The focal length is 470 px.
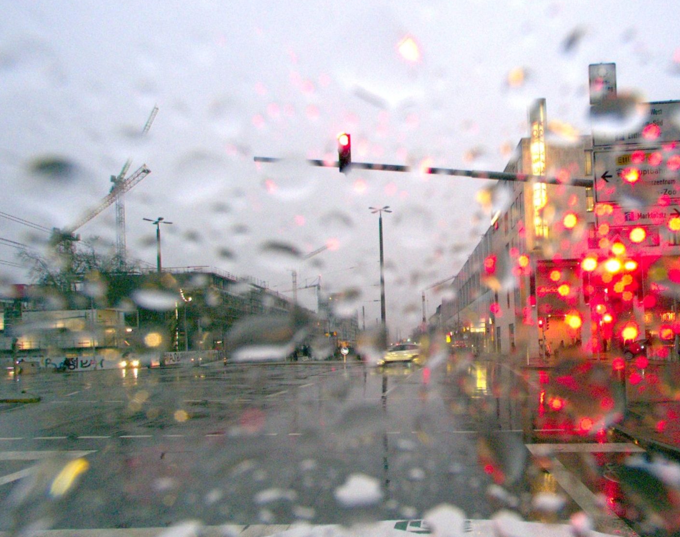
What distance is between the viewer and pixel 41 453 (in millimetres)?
7319

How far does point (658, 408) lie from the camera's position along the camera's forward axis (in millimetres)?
8561

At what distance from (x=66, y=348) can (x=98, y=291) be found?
1253cm

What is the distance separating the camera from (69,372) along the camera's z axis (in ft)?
234

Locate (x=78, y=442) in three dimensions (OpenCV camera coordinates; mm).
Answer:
(-3943, 2693, 7830)

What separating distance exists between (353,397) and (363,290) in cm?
892

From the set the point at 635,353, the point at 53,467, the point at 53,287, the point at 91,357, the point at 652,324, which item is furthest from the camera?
the point at 53,287

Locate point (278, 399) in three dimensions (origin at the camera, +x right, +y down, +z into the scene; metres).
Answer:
(-1.59, 3.56, 13.08)

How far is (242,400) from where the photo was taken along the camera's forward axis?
43.5 ft

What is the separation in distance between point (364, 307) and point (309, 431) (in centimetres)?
3214

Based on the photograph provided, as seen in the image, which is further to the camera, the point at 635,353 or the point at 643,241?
the point at 643,241

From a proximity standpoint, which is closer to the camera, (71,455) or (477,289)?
(71,455)

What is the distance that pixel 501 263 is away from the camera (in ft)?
177

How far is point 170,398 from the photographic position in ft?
45.4

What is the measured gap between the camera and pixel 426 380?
3266 centimetres

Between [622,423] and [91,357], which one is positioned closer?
[622,423]

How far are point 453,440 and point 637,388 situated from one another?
4358 cm

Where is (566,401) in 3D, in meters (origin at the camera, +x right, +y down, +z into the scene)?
(5.68, 3.20, 10.64)

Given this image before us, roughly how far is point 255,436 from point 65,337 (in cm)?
7581

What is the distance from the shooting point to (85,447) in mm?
7559

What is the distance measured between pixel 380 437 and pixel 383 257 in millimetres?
39695

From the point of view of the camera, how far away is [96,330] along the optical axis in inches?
2906

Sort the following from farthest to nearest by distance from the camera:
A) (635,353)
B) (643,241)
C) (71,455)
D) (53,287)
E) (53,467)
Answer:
(53,287) → (643,241) → (635,353) → (71,455) → (53,467)
